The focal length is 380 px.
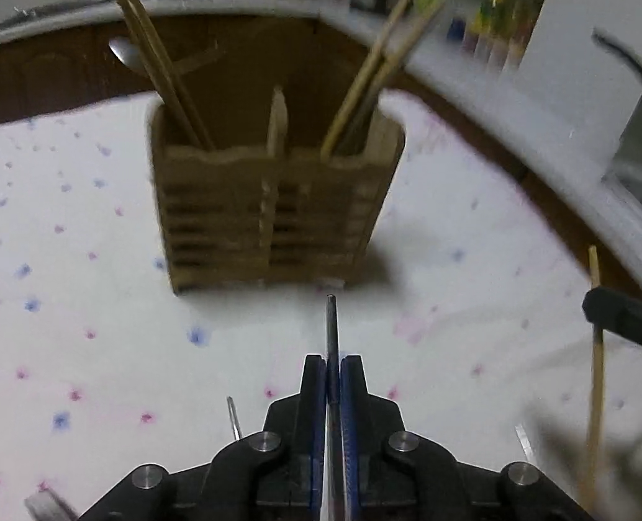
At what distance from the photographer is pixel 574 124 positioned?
70.1 centimetres

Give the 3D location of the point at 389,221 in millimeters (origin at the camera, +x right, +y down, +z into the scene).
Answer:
(71, -41, 397)

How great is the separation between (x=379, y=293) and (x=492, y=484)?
0.861 ft

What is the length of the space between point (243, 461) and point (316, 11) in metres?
1.329

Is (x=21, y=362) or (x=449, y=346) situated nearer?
(x=21, y=362)

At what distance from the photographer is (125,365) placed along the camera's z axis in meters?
0.235

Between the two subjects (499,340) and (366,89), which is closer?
(366,89)

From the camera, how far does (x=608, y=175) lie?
1.852ft

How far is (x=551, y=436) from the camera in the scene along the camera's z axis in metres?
0.249

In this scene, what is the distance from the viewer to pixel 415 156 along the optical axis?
1.662ft

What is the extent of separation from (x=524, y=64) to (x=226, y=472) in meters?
1.050

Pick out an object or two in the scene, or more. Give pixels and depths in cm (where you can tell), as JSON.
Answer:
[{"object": "fork", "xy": [48, 513], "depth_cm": 15.0}, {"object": "metal chopstick", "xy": [332, 330]}, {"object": "flowered tablecloth", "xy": [17, 317], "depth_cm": 23.4}, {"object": "slatted wooden utensil holder", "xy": [275, 209]}]

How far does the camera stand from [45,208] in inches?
12.50

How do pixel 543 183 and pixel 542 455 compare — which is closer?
pixel 542 455

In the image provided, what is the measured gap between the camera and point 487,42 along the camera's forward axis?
2.890ft

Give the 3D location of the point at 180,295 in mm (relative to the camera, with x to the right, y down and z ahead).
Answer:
(-109, 27, 285)

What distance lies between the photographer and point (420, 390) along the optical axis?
26.7cm

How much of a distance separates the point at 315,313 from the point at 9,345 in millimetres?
250
